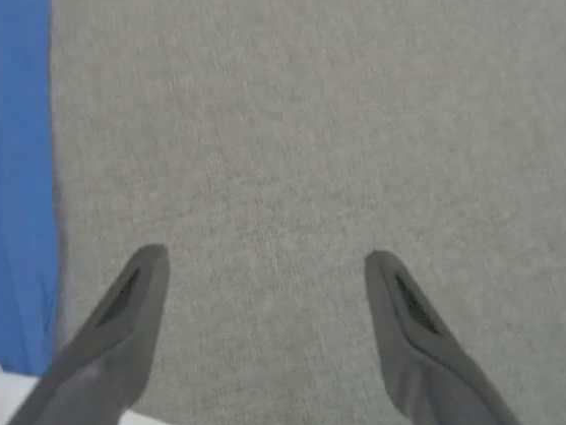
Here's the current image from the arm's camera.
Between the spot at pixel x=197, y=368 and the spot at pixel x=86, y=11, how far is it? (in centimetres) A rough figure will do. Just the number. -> 18
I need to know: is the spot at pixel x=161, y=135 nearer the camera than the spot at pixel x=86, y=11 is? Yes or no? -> Yes
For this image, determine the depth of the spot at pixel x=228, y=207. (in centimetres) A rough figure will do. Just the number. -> 19
